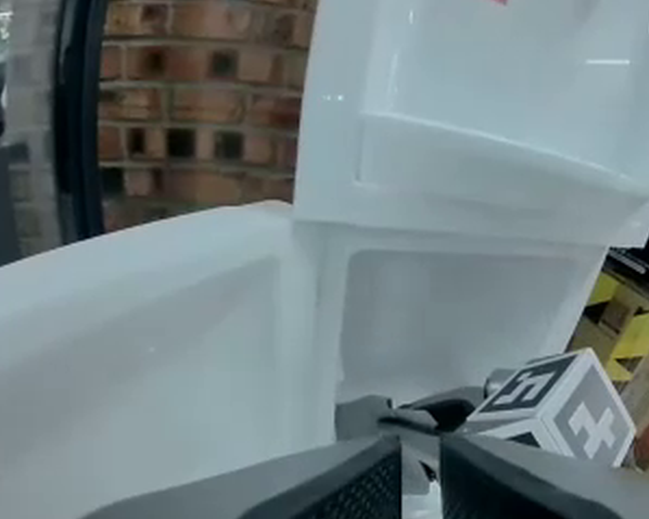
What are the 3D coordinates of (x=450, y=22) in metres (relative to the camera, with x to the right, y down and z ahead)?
(0.067, -0.145, 0.162)

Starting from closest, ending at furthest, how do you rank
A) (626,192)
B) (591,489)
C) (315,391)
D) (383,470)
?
(591,489)
(383,470)
(626,192)
(315,391)

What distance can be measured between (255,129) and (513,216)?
1.549 ft

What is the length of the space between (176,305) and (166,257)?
26 mm

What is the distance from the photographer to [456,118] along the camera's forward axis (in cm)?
18.6

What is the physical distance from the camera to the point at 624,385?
0.31m

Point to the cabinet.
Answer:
[446,320]

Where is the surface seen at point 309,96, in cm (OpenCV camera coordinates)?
(-1.1, -8.2, 16.2)

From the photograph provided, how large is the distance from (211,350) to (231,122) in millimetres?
448

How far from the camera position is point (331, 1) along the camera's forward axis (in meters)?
0.14

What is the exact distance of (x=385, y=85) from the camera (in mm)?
176

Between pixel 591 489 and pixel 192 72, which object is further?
pixel 192 72

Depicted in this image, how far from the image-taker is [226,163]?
1.855 feet

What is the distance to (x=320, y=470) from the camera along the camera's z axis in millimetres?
81

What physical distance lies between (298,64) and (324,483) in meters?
0.57

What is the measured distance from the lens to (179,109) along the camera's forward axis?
0.52m

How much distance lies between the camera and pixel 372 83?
6.78 inches

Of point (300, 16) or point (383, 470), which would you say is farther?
point (300, 16)
